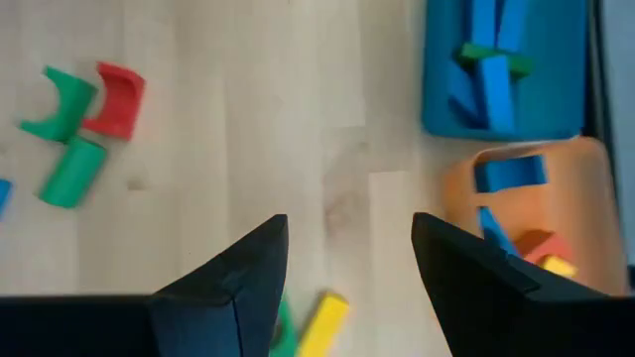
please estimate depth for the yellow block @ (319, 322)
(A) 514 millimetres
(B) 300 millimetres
(B)
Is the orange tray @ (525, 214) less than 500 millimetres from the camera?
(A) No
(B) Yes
(B)
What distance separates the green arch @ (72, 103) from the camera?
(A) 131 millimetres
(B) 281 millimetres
(B)
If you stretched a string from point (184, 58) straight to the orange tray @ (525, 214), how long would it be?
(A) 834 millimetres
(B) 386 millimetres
(B)
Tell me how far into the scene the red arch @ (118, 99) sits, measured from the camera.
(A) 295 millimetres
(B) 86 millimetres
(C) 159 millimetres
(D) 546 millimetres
(A)
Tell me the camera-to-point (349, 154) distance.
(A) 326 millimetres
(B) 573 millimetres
(A)
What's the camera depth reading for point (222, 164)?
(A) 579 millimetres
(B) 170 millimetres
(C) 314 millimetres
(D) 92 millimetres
(C)
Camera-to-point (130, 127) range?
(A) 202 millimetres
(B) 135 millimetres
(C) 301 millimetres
(C)
